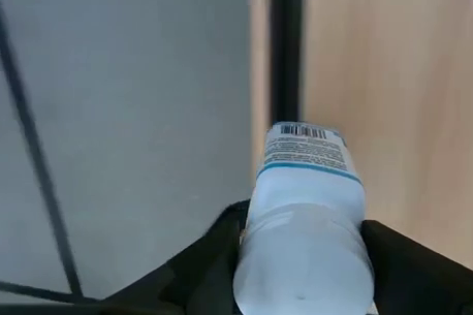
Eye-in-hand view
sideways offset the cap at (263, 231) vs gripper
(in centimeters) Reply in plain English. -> The side offset from the fingertips to the cap at (263, 231) works out to 1.3 cm left.
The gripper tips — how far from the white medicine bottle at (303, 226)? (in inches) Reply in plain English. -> Distance from the claw tips to the white medicine bottle at (303, 226) is estimated at 0.9 in.
